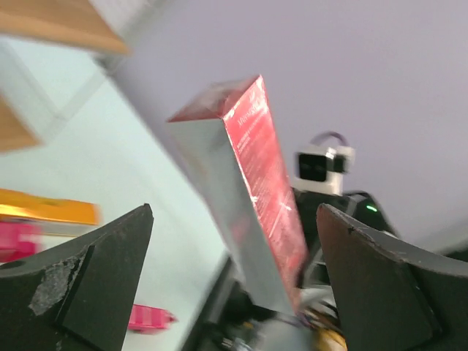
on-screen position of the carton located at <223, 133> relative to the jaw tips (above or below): above
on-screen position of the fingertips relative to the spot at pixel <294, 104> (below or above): below
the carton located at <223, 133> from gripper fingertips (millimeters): 42
